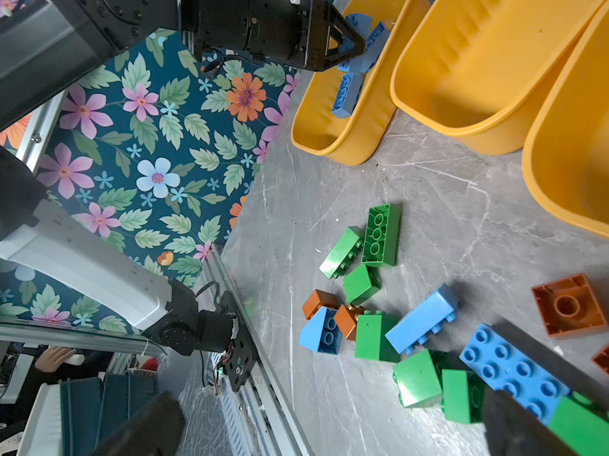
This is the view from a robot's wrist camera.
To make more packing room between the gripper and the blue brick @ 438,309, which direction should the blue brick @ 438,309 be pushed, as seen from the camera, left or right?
Right
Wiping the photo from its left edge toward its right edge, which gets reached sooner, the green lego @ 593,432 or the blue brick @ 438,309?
The blue brick
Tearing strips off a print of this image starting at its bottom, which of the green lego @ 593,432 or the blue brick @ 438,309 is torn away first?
The green lego
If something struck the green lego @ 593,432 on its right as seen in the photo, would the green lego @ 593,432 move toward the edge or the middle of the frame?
The middle
